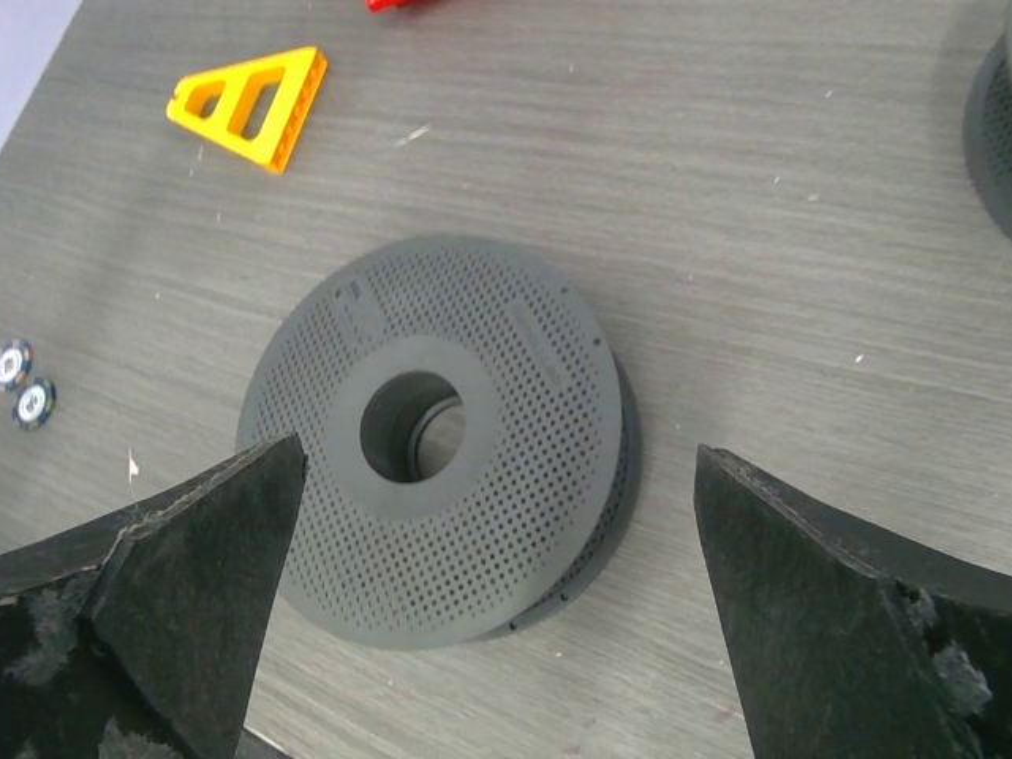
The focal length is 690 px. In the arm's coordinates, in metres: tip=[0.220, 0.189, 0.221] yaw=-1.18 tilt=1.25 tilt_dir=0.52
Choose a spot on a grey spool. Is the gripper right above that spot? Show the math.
Grey spool: pixel (437, 560)
Spot straight below the gripper: (651, 552)
Gap right in the picture ≈ -0.082 m
Gap up in the picture ≈ -0.007 m
Picture right, in the arm's axes = (cos(yaw), sin(yaw)) = (cos(-1.18), sin(-1.18)) = (0.381, -0.925)
Picture up, in the arm's axes = (-sin(yaw), cos(yaw)) = (0.925, 0.381)
Move = gap right * picture right + gap up * picture up = -0.082 * (0.381, -0.925) + (-0.007) * (0.925, 0.381) = (-0.038, 0.073) m
Target = tip + move = (0.220, 0.189) + (-0.038, 0.073) = (0.182, 0.262) m
Length of the move = sqrt((-0.038)^2 + 0.073^2) = 0.082 m
Lined up (within 0.02 m)? 0.082 >= 0.02, so no
